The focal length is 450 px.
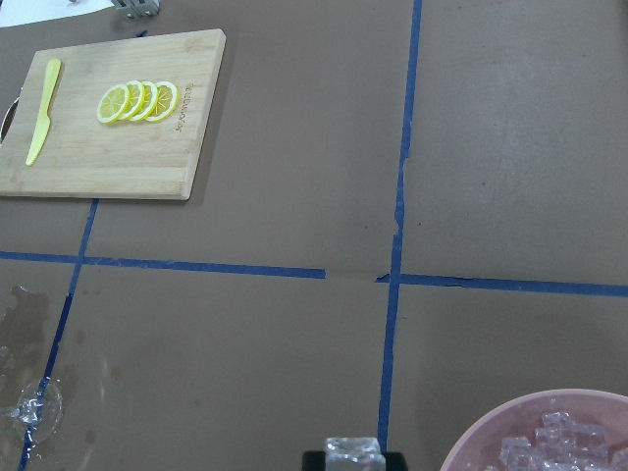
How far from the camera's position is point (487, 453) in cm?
35.8

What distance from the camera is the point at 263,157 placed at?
541 millimetres

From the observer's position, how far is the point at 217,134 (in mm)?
572

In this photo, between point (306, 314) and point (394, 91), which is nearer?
point (306, 314)

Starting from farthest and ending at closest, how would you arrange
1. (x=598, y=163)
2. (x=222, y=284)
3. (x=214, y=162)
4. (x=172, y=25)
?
(x=172, y=25), (x=214, y=162), (x=222, y=284), (x=598, y=163)

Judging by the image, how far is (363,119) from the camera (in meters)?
0.518

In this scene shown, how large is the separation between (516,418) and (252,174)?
1.205ft

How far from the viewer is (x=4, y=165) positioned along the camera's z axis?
25.45 inches

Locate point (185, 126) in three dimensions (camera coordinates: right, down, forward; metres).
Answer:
(-0.162, -0.135, 0.569)

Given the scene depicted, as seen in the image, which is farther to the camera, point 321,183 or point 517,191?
point 321,183

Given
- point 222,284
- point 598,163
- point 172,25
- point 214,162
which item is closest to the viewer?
point 598,163

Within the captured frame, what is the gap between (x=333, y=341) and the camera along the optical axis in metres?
0.450

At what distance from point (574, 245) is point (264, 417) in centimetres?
33.5

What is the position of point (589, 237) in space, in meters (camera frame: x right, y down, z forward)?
(0.249, 0.004, 0.412)

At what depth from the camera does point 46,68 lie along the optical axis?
678mm

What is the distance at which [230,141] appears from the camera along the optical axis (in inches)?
22.17

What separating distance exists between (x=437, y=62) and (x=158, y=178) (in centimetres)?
35.6

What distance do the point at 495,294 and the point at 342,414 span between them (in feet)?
0.593

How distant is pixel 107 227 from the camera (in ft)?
1.895

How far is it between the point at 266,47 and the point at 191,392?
1.420ft

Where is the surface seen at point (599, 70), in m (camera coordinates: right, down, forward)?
(0.287, -0.166, 0.456)

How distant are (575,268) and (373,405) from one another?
22.2cm

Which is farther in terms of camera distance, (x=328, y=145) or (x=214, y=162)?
(x=214, y=162)
